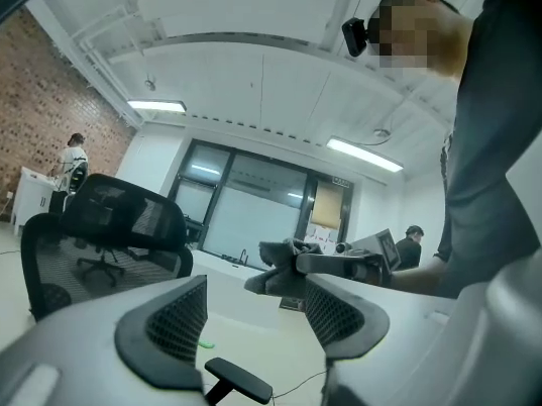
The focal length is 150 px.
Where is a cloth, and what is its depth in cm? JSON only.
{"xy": [283, 282], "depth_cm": 16.3}
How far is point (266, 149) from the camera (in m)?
2.924
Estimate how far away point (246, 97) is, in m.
2.062
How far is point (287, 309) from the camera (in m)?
2.451
